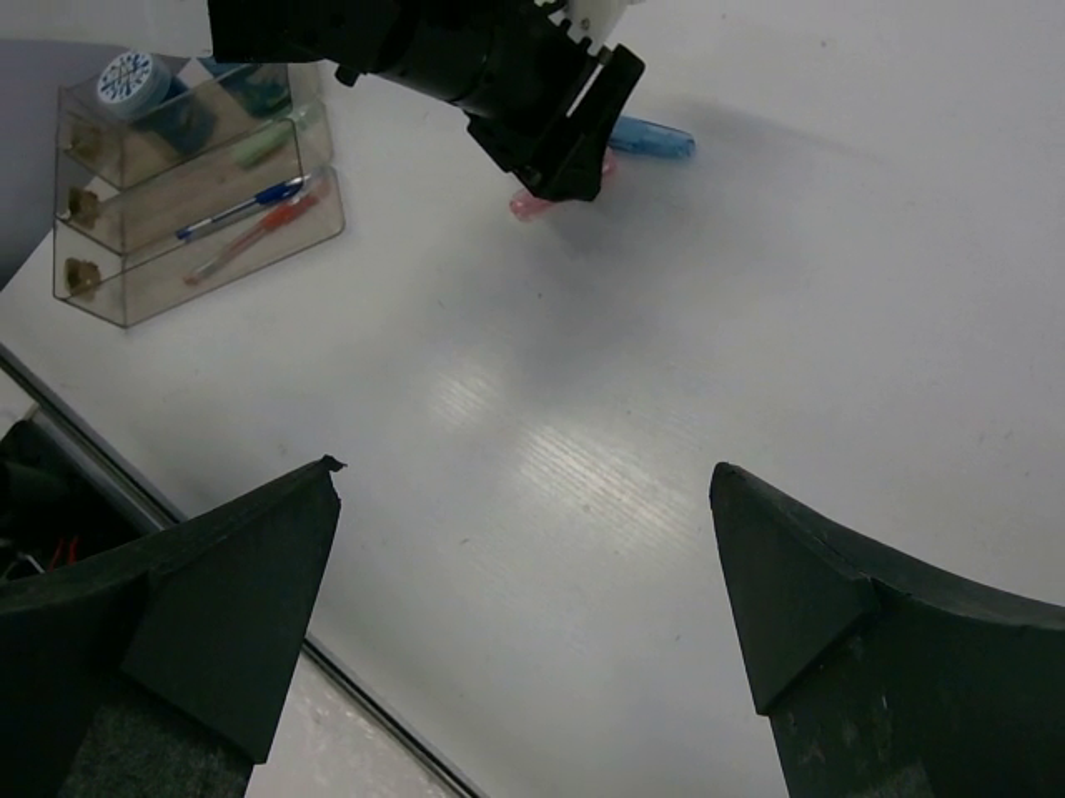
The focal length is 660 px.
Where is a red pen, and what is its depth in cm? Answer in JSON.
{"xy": [308, 198], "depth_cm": 55.2}
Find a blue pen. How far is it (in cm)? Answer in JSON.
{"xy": [638, 137], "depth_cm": 47.4}
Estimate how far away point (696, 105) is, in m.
0.485
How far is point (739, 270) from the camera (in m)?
0.434
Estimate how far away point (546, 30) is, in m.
0.353
